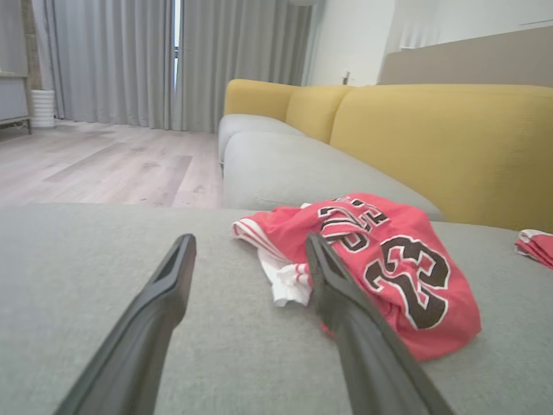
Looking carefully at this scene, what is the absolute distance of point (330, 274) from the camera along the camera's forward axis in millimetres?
86

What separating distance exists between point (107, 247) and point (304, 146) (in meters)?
1.06

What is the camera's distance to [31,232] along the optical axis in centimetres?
32.1

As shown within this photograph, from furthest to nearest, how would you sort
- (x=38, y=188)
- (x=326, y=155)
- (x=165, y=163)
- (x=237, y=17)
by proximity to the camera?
(x=237, y=17), (x=165, y=163), (x=38, y=188), (x=326, y=155)

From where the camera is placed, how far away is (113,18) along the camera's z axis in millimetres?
3007

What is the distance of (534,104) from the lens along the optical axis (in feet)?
2.29

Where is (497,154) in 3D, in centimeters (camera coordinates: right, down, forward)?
(54.2, -13.1, 73.5)

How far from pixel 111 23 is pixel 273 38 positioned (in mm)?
1861

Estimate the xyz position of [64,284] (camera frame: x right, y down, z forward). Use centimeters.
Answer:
(-20.0, 7.3, 24.2)

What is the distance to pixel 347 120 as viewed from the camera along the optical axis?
156.7 centimetres

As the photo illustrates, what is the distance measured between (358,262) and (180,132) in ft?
11.73

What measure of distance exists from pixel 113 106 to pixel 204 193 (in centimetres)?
261.4

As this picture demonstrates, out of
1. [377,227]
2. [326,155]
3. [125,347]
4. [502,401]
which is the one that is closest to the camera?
[125,347]

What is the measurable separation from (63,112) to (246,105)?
91.96 inches

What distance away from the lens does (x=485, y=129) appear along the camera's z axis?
76.8 centimetres

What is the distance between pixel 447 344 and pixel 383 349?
8.93 inches

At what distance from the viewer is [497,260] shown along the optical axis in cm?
43.5

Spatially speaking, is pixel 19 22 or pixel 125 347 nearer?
pixel 125 347

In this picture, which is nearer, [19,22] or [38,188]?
[38,188]

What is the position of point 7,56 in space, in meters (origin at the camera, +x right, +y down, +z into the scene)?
(-2.491, -1.420, 2.333)

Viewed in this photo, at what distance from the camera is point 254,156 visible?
1.00m

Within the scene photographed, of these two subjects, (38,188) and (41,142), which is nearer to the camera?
(38,188)

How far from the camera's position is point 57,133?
8.126 ft
